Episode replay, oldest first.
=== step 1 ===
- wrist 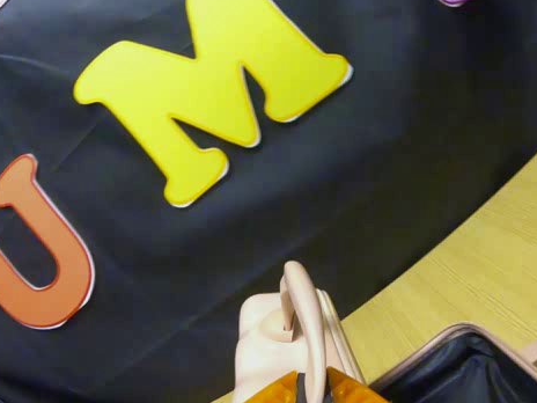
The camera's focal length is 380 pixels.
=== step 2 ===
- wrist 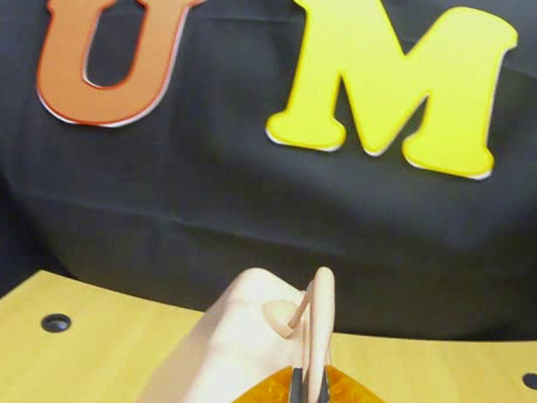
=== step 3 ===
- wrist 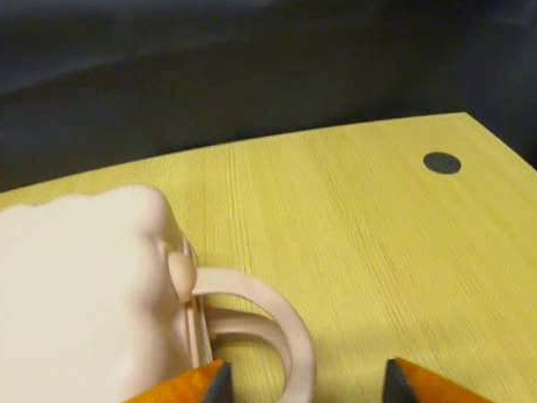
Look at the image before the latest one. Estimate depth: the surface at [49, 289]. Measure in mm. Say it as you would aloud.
six hundred five millimetres
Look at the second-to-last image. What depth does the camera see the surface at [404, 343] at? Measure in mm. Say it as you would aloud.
five hundred seventy-seven millimetres
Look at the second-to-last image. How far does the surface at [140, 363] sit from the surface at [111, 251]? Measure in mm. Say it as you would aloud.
two hundred thirty-six millimetres
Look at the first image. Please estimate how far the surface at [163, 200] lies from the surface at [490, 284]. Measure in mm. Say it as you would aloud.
five hundred one millimetres
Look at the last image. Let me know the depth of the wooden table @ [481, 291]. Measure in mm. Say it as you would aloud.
three hundred seventeen millimetres
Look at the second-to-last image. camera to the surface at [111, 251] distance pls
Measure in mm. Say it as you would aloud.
six hundred thirteen millimetres
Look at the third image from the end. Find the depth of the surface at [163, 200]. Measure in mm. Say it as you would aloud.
five hundred fifty-one millimetres
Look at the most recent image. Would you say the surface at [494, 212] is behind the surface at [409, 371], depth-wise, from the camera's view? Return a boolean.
true
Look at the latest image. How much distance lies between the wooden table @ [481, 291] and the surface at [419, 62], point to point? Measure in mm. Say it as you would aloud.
three hundred eighty-nine millimetres
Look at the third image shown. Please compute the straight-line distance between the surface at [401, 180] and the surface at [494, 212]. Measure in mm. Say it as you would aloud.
one hundred thirty-one millimetres
